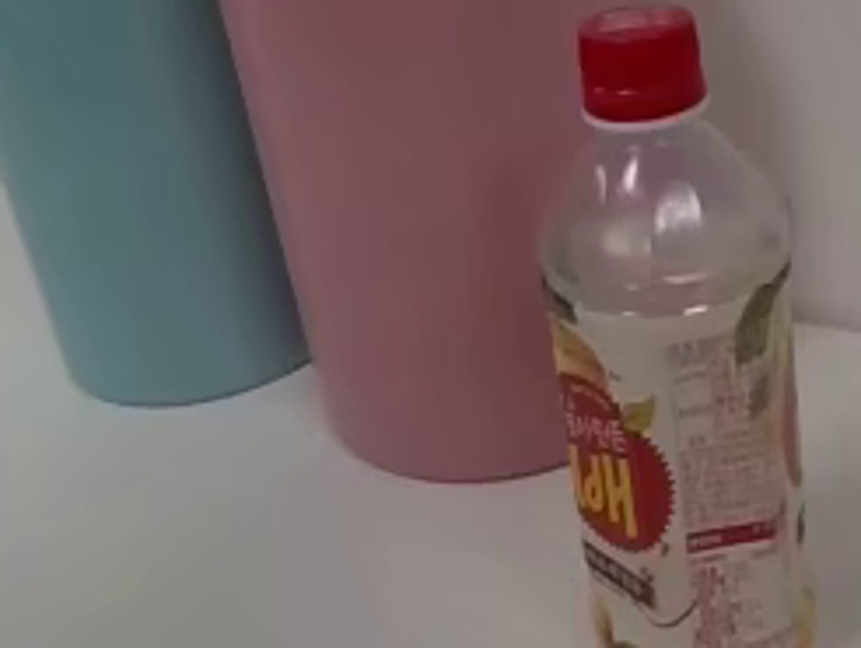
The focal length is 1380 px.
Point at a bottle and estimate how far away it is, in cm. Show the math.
Pixel: (680, 401)
Edges: (556, 372), (794, 355)
Size in pixels = √((794 - 556)² + (372 - 355)²) = 239 px
Physical size ≈ 6.4 cm
Distance = focal length × physical size / size in pixels = 1380 × 6.4 / 239 = 37.0 cm
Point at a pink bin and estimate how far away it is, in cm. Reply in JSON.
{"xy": [418, 141], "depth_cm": 47.4}
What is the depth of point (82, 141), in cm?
57.4
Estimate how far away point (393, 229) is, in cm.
49.3
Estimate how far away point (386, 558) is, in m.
0.503
